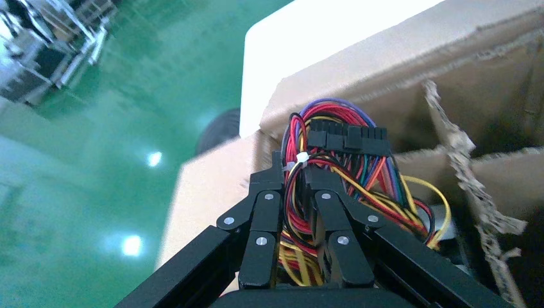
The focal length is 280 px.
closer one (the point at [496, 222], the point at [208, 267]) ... The point at [208, 267].
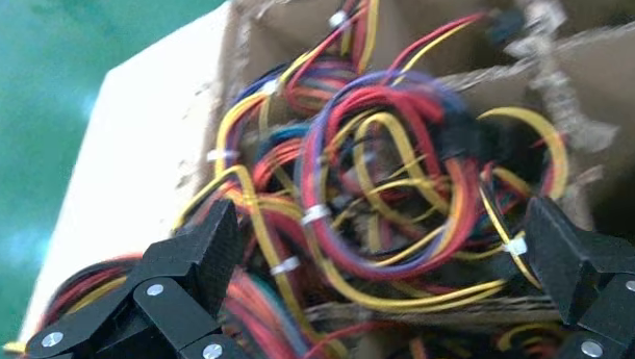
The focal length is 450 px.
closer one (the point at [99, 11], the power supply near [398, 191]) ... The power supply near [398, 191].
